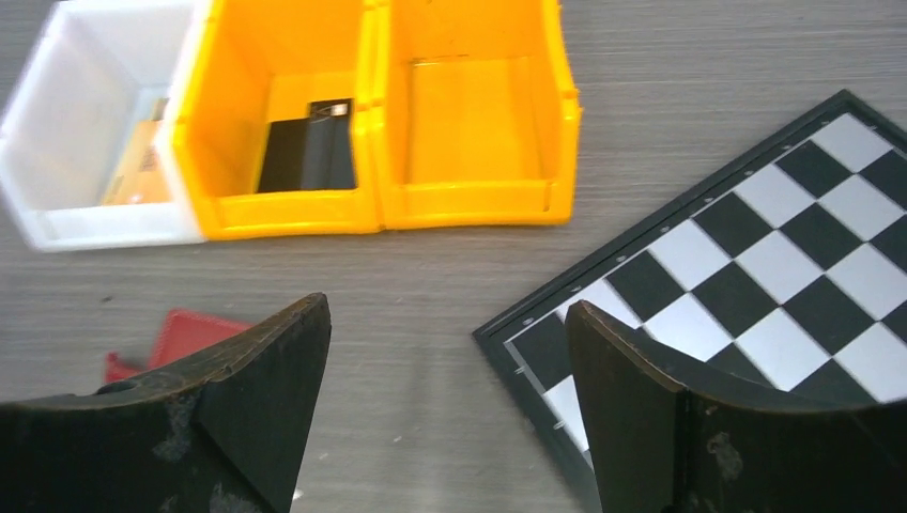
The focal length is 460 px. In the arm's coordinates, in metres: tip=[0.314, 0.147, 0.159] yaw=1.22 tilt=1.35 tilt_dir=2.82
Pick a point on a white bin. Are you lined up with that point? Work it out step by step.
White bin: at (111, 59)
Going straight down, the gripper lands at: (476, 392)
Offset right in the picture ≈ -0.285 m
Offset up in the picture ≈ 0.251 m
Picture right, in the arm's axes = (cos(yaw), sin(yaw)) = (cos(1.22), sin(1.22)) = (0.344, 0.939)
Picture up, in the arm's axes = (-sin(yaw), cos(yaw)) = (-0.939, 0.344)
Move = offset right × picture right + offset up × picture up = -0.285 × (0.344, 0.939) + 0.251 × (-0.939, 0.344) = (-0.334, -0.181) m
New position = tip + move = (0.314, 0.147) + (-0.334, -0.181) = (-0.020, -0.034) m
Distance to move = √((-0.334)² + (-0.181)²) = 0.380 m
Lined up (within 0.02 m)? 0.380 ≥ 0.02, so no
